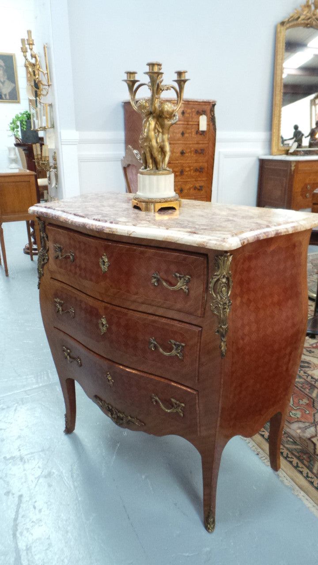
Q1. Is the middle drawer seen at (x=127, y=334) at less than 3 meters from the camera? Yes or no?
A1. yes

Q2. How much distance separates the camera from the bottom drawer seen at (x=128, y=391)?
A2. about 1.89 meters

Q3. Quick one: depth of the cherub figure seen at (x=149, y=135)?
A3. about 1.88 meters

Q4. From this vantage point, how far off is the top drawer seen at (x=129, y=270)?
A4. about 1.71 meters

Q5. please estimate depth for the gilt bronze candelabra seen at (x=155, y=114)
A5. about 1.87 meters

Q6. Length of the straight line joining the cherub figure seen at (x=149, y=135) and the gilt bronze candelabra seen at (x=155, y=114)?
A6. about 0.08 meters

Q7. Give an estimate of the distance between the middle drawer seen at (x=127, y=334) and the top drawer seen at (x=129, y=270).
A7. about 0.24 meters

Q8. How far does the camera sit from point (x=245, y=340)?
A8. about 1.66 meters

